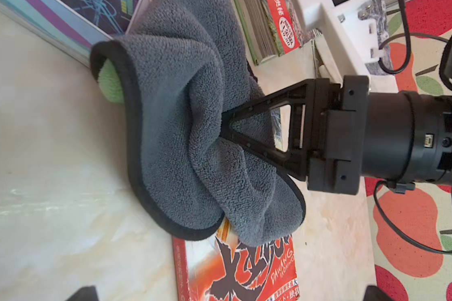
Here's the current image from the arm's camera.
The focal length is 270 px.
| distance from fingertips to the grey cloth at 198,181 (centimetres) | 10.7 |
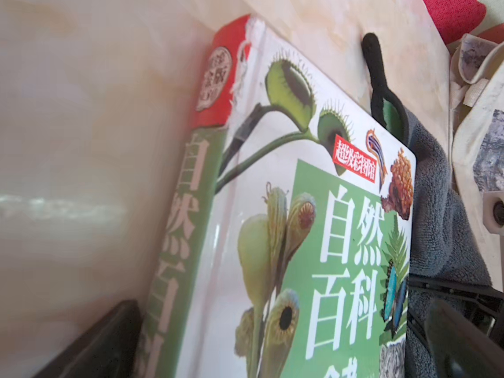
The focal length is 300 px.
| distance from fingertips to the grey fleece cloth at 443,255 (centimetres) | 16.5 |
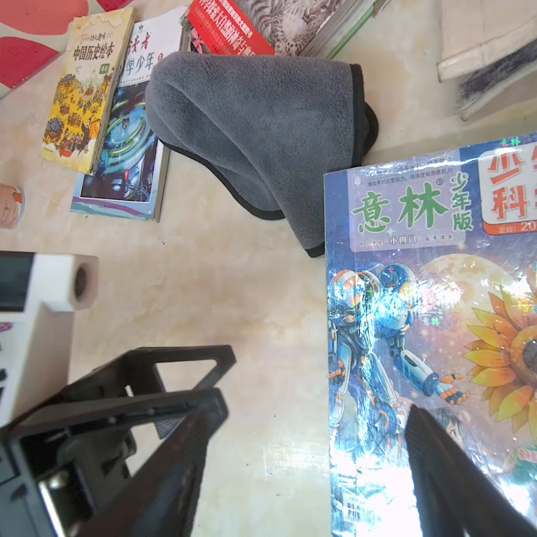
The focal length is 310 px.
| distance from fingertips to the cover at 489,315 (centimetres) | 15.7 |
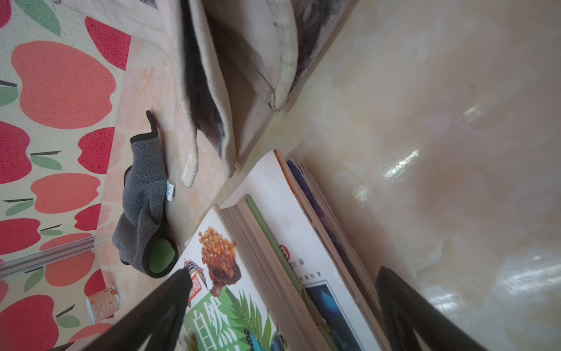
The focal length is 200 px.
| distance from fingertips to the grey fleece cloth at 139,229 (centimetres) | 29.9 |
